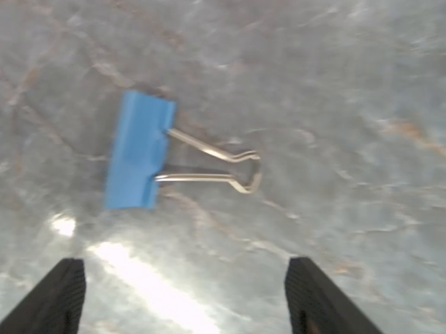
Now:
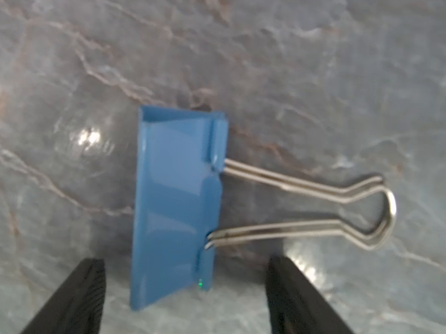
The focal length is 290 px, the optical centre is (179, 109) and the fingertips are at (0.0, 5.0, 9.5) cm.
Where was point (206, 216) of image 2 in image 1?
[155, 165]
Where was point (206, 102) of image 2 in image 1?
[163, 94]
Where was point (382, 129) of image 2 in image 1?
[254, 124]
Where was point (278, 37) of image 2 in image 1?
[205, 65]
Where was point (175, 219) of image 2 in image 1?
[136, 164]
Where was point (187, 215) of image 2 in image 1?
[143, 163]
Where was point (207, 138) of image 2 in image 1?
[162, 116]
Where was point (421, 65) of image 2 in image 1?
[274, 93]
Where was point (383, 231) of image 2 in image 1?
[254, 185]
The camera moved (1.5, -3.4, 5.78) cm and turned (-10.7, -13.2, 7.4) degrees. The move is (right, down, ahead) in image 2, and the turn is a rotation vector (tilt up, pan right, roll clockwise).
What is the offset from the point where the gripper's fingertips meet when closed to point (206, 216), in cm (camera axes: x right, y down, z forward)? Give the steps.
Match in image 1: (155, 165)
Lens distortion: small
Without the rotation = (155, 165) rotated by (10.7, 13.2, -7.4) degrees = (226, 109)
Disparity in y = 109 - 216 = -107 px
Pixels from centre = 109 - 109 = 0 px
Depth = (focal length × move down - pixels from centre × move ahead) / disparity = (290 × (-3.4) - 0 × 5.78) / (-107) = (-986 - 0) / (-107) = -986 / (-107) = 9.2 cm
Right of the camera ≈ 0.9 cm
Down from the camera ≈ 3.2 cm
From the fingertips = (right, down, depth) - fingertips = (0.9, 3.2, 9.2) - (0.0, 5.0, 9.5) = (0.9, -1.8, -0.3) cm
If I closed now, would that point be between the fingertips? maybe
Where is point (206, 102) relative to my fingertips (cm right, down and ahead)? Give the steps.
Match in image 1: (163, 94)
Lens distortion: small
Without the rotation = (163, 94) rotated by (10.7, 13.2, -7.4) degrees = (225, 36)
Disparity in y = 36 - 102 = -66 px
Pixels from centre = 36 - 109 = -73 px
Depth = (focal length × move down - pixels from centre × move ahead) / disparity = (290 × (-3.4) - (-73) × 5.78) / (-66) = (-986 - (-421.94)) / (-66) = -564.06 / (-66) = 8.5 cm
Right of the camera = (x - centre x) × depth / focal length = (206 - 179) × 8.5 / 290 = 0.8 cm
Down from the camera = (y - centre y) × depth / focal length = (102 - 109) × 8.5 / 290 = -0.2 cm
From the fingertips = (right, down, depth) - fingertips = (0.8, -0.2, 8.5) - (0.0, 5.0, 9.5) = (0.8, -5.2, -1.0) cm
If I closed now, would that point be between the fingertips? no
